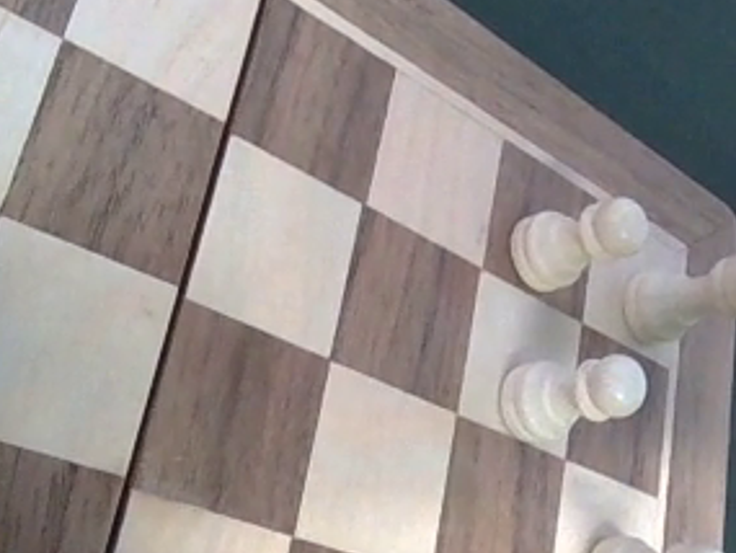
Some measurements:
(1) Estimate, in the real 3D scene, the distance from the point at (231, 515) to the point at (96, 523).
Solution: 2.1 cm.
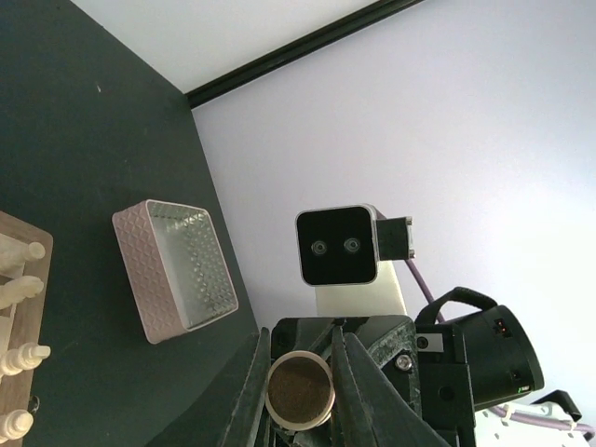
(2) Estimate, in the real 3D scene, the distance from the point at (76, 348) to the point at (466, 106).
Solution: 78.1 cm.
